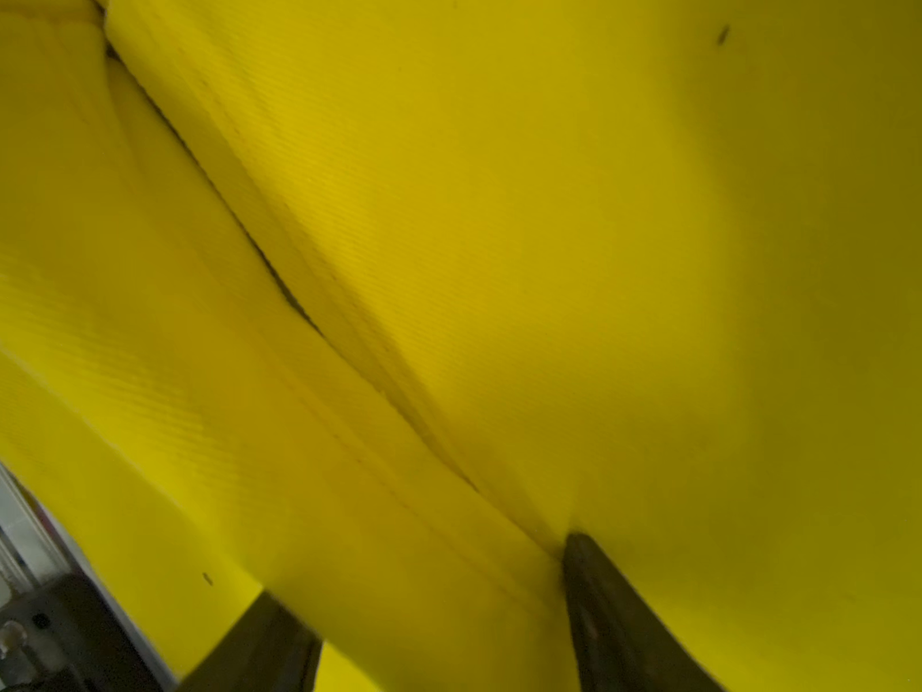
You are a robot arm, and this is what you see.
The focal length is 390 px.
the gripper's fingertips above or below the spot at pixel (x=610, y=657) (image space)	above
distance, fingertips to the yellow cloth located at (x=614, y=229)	8.2 centimetres
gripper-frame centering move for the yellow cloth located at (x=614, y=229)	3.6 centimetres to the right, 7.2 centimetres up
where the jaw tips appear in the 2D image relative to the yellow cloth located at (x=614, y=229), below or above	below
